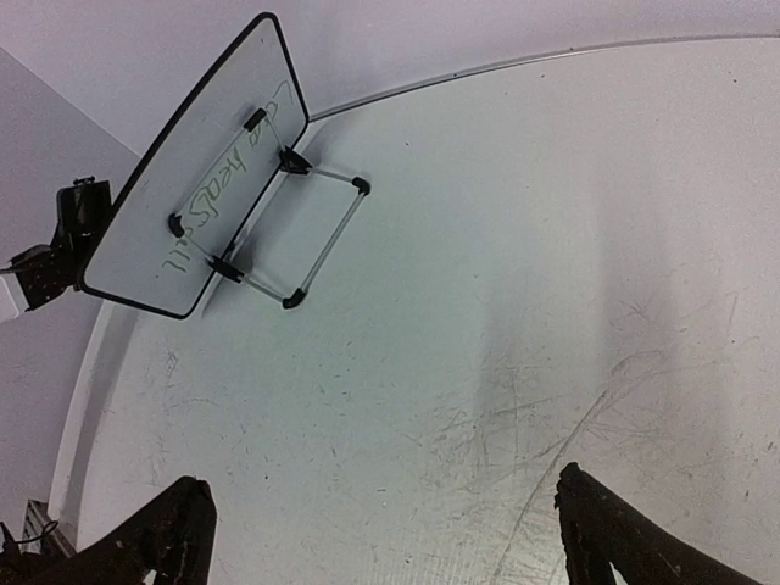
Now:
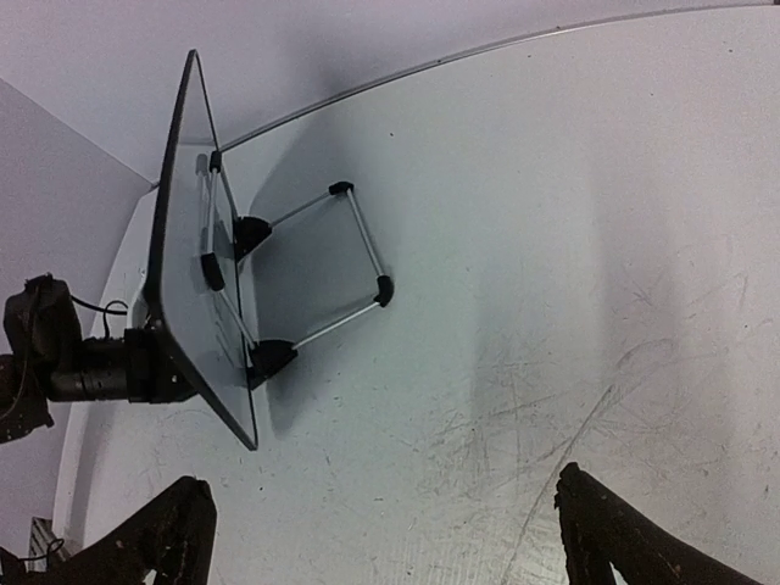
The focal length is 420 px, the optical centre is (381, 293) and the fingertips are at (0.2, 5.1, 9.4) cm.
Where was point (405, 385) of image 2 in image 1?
[411, 383]
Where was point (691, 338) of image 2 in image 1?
[681, 350]
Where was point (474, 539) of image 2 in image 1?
[471, 530]
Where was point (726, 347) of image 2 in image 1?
[714, 360]
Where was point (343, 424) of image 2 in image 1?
[350, 418]
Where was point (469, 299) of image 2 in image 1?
[476, 304]
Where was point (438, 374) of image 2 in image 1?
[443, 374]
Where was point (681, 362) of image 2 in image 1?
[671, 372]
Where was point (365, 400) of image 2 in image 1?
[372, 396]
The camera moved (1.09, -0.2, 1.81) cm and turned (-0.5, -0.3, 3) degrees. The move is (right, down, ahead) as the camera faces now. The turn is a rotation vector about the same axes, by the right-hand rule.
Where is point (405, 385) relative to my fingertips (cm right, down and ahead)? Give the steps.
Same point in image 1: (411, 383)
Lens distortion: small
Corrected for the turn = (411, 383) rotated by (0.5, 0.3, -3) degrees = (418, 377)
Parallax in x = 418 - 405 = 13 px
Pixels from centre = 418 - 381 = 37 px
Depth = (focal length * move right - pixels from centre * move ahead) / parallax = (420 * 1.09 - 37 * 1.81) / 13 = (457.8 - 66.97) / 13 = 390.83 / 13 = 30.1 cm
Right of the camera = (x - centre x) * depth / focal length = (405 - 381) * 30.1 / 420 = 1.7 cm
Down from the camera = (y - centre y) * depth / focal length = (385 - 293) * 30.1 / 420 = 6.6 cm
From the fingertips = (right, down, depth) - fingertips = (1.7, 6.6, 30.1) - (0.2, 5.1, 9.4) = (1.5, 1.5, 20.7) cm
If I closed now, would that point be between the fingertips? no
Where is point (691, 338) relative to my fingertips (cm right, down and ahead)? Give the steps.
Same point in image 1: (681, 350)
Lens distortion: too large to triangulate
Depth: about 20.8 cm
Right of the camera: about 19.0 cm
Down from the camera: about 2.7 cm
From the fingertips = (right, down, depth) - fingertips = (19.0, 2.7, 20.8) - (0.2, 5.1, 9.4) = (18.8, -2.4, 11.4) cm
If I closed now, would that point be between the fingertips? no
